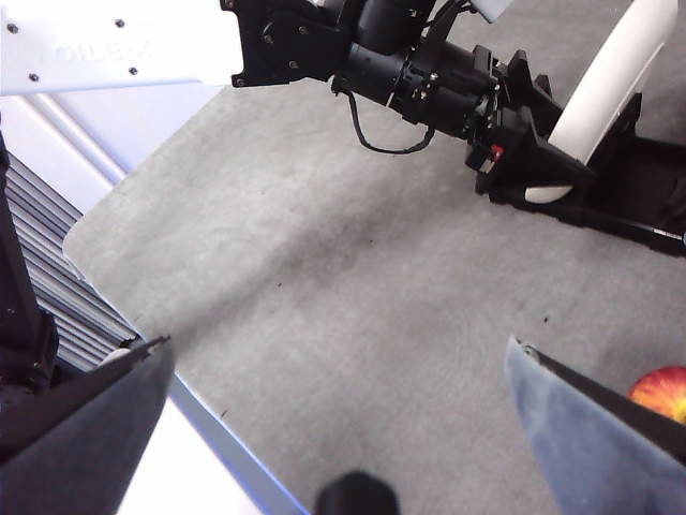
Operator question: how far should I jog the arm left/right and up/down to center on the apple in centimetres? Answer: 19.5 centimetres to the right and 11.8 centimetres down, roughly.
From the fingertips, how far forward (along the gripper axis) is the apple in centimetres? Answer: Looks like 13.9 centimetres.
